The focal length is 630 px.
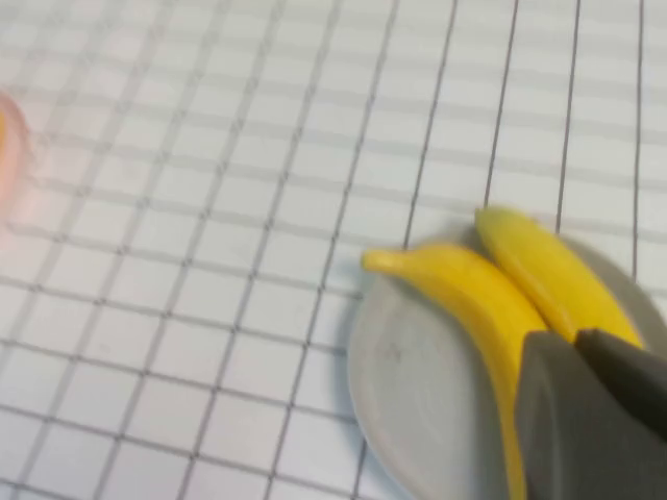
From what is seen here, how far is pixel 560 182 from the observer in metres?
0.448

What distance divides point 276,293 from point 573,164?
9.07 inches

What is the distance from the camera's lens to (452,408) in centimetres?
37.7

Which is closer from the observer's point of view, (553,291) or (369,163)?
(553,291)

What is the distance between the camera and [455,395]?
1.249 ft

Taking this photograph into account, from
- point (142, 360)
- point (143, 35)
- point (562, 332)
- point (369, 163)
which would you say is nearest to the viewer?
point (562, 332)

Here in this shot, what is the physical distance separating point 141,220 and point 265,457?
203 millimetres

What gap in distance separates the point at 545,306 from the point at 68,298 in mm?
318

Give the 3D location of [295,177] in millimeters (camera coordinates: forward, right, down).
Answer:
(475, -27, -65)

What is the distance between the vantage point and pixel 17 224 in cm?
49.1

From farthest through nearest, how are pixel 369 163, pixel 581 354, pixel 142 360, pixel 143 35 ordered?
pixel 143 35, pixel 369 163, pixel 142 360, pixel 581 354

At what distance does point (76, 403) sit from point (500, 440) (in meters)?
0.263

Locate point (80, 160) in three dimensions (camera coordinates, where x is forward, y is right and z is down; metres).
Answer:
(0.506, -0.199, -0.082)

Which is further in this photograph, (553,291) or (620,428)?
(553,291)

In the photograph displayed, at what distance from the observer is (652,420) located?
83 millimetres

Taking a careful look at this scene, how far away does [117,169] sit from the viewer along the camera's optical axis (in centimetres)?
49.8

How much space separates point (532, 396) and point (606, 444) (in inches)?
0.69

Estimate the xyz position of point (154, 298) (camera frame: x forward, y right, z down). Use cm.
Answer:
(43.8, -12.2, 2.4)

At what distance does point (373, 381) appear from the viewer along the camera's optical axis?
0.389 metres

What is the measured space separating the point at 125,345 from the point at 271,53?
0.275 m

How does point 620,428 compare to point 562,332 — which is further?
point 562,332

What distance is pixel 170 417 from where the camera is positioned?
0.395 m

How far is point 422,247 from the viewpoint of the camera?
40.1cm
